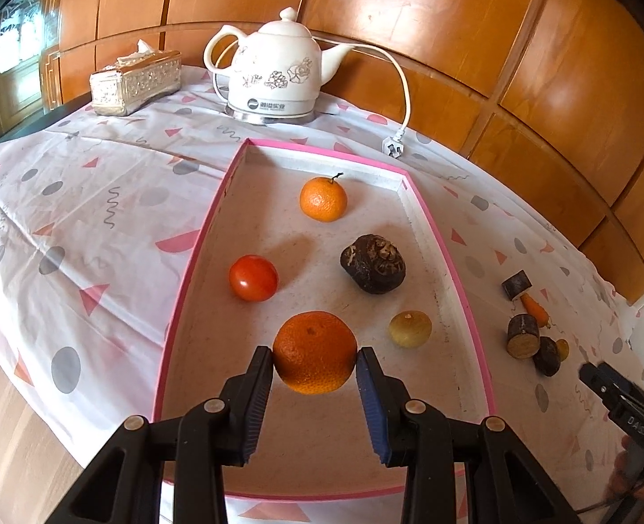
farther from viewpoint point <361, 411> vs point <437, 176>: Point <437, 176>.
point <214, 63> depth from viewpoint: 0.429 m.
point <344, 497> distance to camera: 0.082 m.
